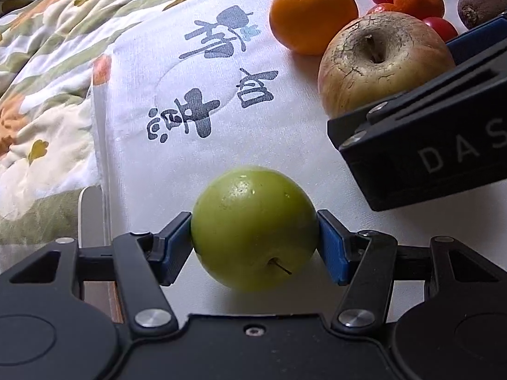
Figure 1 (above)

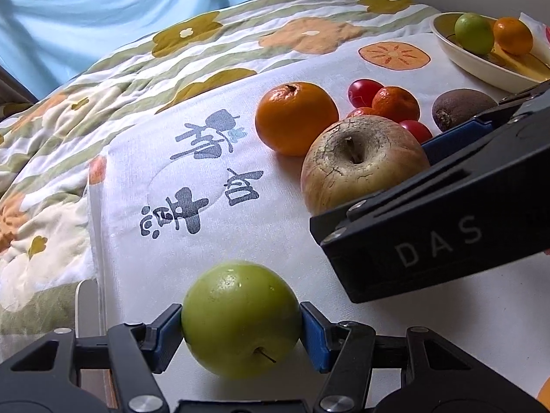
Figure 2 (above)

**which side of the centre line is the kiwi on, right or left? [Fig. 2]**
right

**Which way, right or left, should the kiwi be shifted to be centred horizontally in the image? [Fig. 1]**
left

